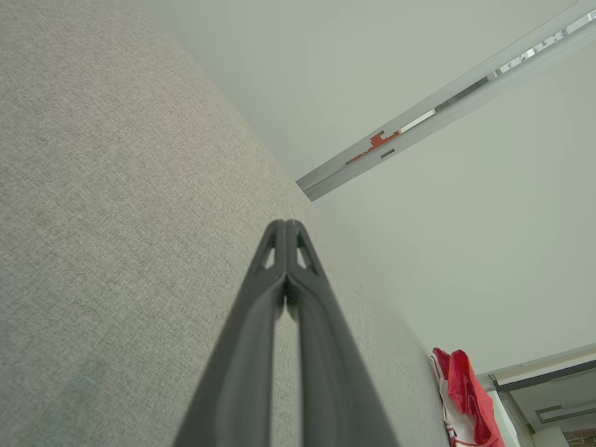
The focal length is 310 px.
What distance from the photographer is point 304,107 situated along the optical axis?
702 millimetres

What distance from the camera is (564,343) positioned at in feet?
3.315

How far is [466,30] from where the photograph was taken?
58.4 centimetres

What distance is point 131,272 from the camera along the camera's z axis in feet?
0.582

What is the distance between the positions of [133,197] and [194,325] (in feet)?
0.320

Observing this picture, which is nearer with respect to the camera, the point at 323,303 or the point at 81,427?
the point at 323,303

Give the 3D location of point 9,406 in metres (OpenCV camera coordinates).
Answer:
(-0.121, 0.077, 0.113)

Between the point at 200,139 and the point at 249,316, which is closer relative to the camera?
the point at 249,316

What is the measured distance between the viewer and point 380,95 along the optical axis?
67.1 cm

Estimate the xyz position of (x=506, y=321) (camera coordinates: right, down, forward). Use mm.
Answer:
(660, 310, 992)

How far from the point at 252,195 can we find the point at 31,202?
0.205 metres

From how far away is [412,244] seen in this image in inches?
34.75

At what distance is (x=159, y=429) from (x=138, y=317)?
0.199 ft

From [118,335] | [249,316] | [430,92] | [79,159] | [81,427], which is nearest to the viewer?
[249,316]

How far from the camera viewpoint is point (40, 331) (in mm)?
131

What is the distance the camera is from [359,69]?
25.43 inches

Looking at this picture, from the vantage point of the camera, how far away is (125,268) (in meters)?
0.176

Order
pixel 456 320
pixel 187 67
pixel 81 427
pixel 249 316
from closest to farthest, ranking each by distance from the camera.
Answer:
pixel 249 316
pixel 81 427
pixel 187 67
pixel 456 320

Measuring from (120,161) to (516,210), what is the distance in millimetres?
892

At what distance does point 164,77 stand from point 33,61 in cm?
13.1

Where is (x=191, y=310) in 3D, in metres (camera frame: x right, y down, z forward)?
(-0.072, 0.059, 0.201)

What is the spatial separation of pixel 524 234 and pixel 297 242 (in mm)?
940
